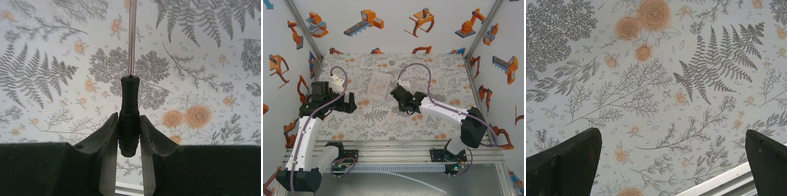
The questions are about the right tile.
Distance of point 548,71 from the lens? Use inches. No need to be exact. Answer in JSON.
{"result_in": 12}

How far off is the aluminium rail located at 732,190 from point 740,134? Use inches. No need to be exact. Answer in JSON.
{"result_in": 4}

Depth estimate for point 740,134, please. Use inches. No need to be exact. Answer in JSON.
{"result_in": 14}

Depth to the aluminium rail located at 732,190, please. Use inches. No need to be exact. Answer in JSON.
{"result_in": 14}

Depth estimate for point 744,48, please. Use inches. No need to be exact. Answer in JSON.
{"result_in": 13}

